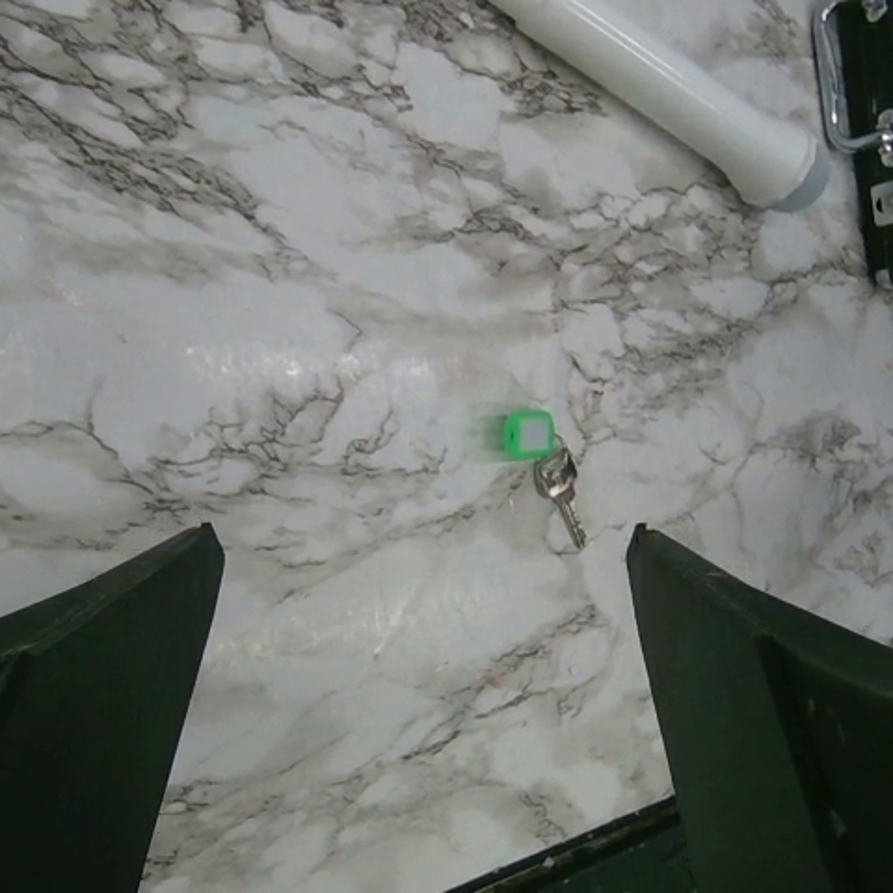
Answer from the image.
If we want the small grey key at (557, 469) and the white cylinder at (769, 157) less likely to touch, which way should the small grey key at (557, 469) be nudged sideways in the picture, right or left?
Left
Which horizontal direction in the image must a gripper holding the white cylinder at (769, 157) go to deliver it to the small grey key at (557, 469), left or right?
Left
